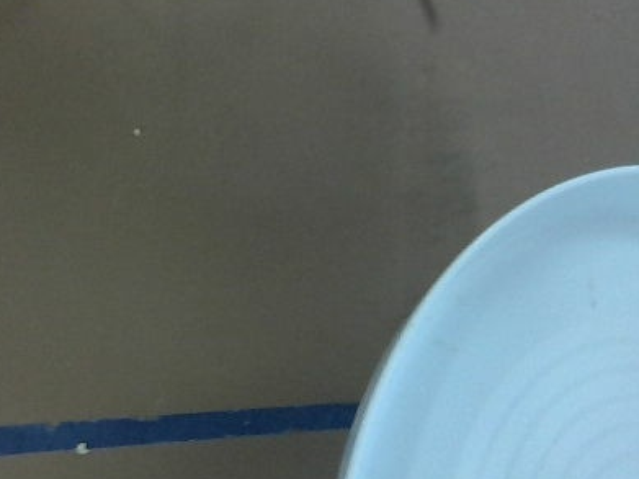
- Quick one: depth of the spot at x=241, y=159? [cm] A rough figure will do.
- 27 centimeters
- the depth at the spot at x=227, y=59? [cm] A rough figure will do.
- 27 centimeters
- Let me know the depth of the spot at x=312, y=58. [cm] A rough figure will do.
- 28 centimeters
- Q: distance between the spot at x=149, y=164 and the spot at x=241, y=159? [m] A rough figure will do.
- 0.03 meters
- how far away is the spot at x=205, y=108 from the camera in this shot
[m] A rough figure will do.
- 0.27 meters
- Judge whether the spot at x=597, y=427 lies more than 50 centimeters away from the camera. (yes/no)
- no
